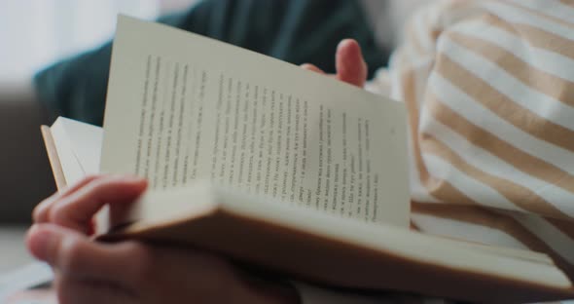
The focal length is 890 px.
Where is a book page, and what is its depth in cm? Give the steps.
Position in the image: (250, 125)
Endpoints: (110, 84), (405, 171)
Apparent span = √((405 - 110)² + (171 - 84)²) = 308 px
Real span ≈ 19.5 cm
Depth = focal length × real span / apparent span = 890 × 19.5 / 308 = 56.3 cm
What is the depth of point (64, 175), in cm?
54.1
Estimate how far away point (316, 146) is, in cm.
59.5
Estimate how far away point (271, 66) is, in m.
0.588
